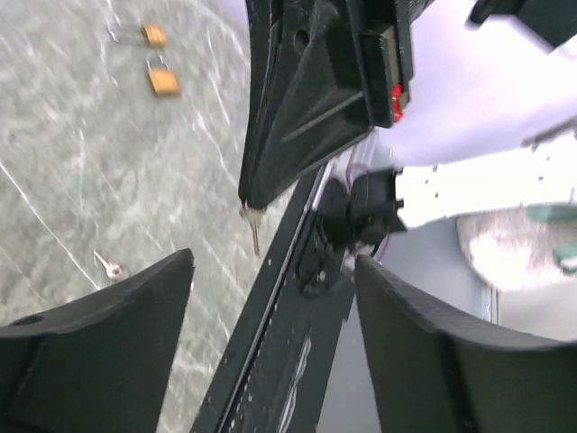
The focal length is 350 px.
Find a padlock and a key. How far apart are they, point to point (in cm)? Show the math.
Padlock: pixel (163, 78), depth ≈ 46.0 cm
Key: pixel (113, 270), depth ≈ 36.1 cm
Offset across the image ≈ 23.7 cm
Depth offset = 46.0 − 36.1 = 9.9 cm
Total distance = √(offset across the image² + depth offset²) = √(23.7² + 9.9²) = 25.7 cm
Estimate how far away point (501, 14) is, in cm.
19.7
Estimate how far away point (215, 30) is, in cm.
55.8
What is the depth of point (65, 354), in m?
0.066
